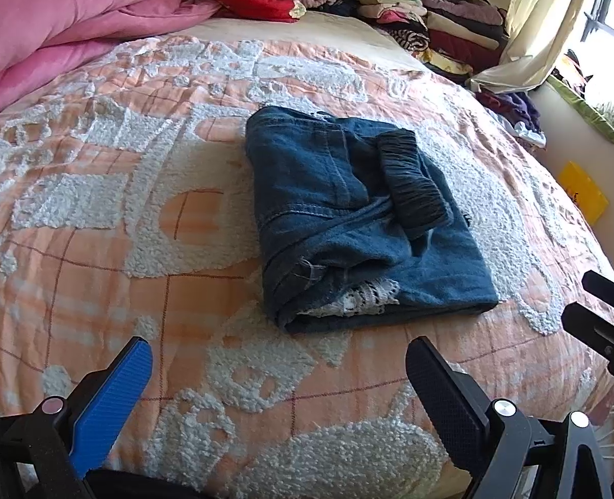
- Quick check: how far is pixel (388, 228) from pixel (310, 84)?
1) 32.1 centimeters 2) 56.0 centimeters 3) 18.5 centimeters
- 1
- How far is pixel (15, 181) from where the picture was taken?
1) 36.2 centimeters 2) 121.1 centimeters 3) 66.2 centimeters 4) 19.8 centimeters
- 4
- does the camera sit more than 8 centimeters from pixel (275, 254)
1) No 2) Yes
- 2
- Depth estimate for pixel (72, 300), please.
1) 15.6 centimeters 2) 73.8 centimeters 3) 34.0 centimeters 4) 7.2 centimeters
- 1
- please estimate depth for pixel (310, 84)
1) 4.1 centimeters 2) 19.1 centimeters 3) 8.9 centimeters 4) 41.3 centimeters
- 4
